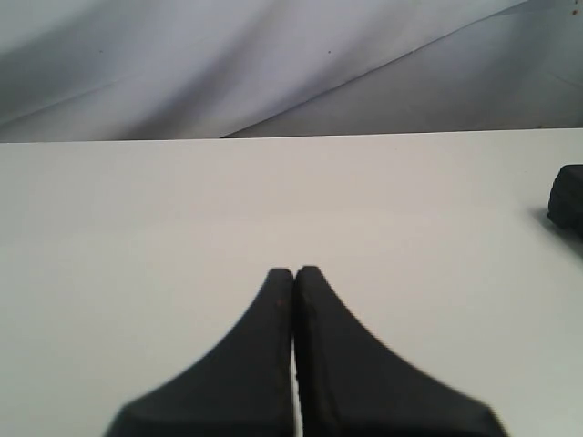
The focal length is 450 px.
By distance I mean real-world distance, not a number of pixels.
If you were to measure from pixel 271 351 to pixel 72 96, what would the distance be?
93.9 centimetres

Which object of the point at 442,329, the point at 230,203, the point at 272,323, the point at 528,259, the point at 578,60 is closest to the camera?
the point at 272,323

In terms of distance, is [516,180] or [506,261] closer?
[506,261]

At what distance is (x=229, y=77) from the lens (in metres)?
0.897

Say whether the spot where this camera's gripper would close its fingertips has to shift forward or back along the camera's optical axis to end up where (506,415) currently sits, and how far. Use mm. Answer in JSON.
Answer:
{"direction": "forward", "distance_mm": 178}

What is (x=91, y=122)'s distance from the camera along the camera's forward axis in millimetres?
912

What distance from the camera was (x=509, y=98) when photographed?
99.6 centimetres

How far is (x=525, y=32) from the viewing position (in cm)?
92.7

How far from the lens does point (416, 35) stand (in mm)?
906

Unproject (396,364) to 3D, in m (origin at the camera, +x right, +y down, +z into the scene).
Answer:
(0.017, 0.026, 0.071)

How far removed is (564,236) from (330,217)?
0.241m

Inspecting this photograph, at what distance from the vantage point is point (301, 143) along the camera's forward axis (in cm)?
67.3

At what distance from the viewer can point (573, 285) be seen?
15.92 inches

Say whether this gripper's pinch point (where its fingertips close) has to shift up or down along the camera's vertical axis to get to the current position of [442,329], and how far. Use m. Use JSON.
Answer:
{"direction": "down", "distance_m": 0.073}

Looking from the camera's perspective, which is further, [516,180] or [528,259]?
[516,180]

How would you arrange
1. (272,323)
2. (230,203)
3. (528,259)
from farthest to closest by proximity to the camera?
(230,203) > (528,259) > (272,323)

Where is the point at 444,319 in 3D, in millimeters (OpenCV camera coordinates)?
(126, 99, 370)

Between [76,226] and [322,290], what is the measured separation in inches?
17.73

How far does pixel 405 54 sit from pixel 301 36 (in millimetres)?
219

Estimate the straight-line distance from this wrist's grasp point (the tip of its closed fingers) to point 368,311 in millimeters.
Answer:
273

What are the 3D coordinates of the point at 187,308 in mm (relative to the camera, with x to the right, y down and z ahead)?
(-87, 93, 381)

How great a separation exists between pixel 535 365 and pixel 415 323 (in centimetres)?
8.7

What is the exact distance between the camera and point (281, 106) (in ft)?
3.097

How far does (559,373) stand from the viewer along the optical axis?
32.5 cm

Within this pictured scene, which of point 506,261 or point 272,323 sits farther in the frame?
point 506,261

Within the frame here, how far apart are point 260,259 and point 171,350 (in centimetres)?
12.4

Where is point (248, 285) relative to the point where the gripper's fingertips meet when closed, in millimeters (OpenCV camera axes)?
(-39, 47, 284)
